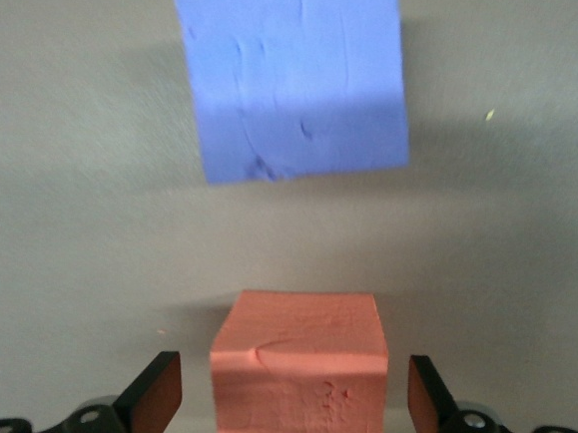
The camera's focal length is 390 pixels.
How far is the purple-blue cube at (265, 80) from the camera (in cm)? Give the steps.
True size: about 6.0 cm
Opposite edges: (191, 86), (401, 70)
Size in pixels = sqrt((401 - 191)^2 + (86 - 70)^2) = 211 px
Depth = focal length * true size / size in pixels = 390 * 6.0 / 211 = 11.1 cm
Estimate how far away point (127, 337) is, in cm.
19.2
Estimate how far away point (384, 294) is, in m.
0.19
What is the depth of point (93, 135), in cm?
17.0
